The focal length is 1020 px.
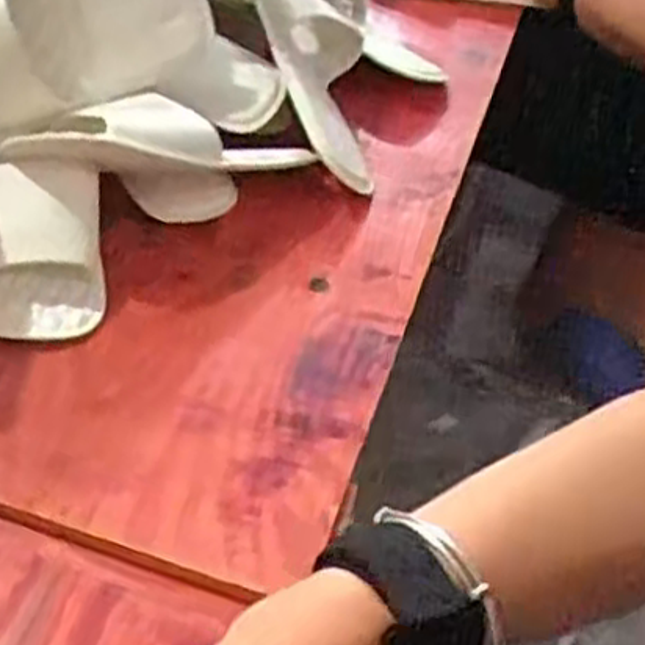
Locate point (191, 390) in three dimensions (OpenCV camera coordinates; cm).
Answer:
(-8.0, 4.1, 62.6)

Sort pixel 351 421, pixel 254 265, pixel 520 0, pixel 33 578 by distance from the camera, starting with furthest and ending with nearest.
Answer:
pixel 520 0 > pixel 254 265 > pixel 351 421 > pixel 33 578

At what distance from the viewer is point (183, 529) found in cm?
56.1

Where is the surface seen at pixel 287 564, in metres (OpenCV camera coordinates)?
(-0.019, 0.131, 0.563)

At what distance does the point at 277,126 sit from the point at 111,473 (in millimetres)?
285

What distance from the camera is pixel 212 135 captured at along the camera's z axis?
26.08 inches

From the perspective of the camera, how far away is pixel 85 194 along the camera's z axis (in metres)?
0.661

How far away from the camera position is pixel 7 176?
63.1cm

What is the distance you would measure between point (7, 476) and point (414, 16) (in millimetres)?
567

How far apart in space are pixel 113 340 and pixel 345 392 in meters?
0.150

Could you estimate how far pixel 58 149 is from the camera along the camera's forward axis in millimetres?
625

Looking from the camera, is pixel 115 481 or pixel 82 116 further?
pixel 82 116

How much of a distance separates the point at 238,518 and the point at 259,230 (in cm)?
23.0

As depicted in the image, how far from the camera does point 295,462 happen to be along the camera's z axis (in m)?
0.608

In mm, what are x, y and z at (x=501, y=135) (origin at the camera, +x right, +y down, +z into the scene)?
(184, -193, 1038)

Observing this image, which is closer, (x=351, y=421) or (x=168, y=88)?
(x=351, y=421)

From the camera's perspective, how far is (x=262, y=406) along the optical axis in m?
0.632

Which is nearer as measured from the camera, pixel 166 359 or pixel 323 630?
pixel 323 630

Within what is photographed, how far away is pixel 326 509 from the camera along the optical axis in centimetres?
59.5

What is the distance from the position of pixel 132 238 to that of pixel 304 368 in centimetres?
15.0

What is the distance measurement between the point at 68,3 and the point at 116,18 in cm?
3.5

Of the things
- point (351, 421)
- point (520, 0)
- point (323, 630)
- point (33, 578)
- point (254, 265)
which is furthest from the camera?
point (520, 0)

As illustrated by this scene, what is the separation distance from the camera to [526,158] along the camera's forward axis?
41.94 inches
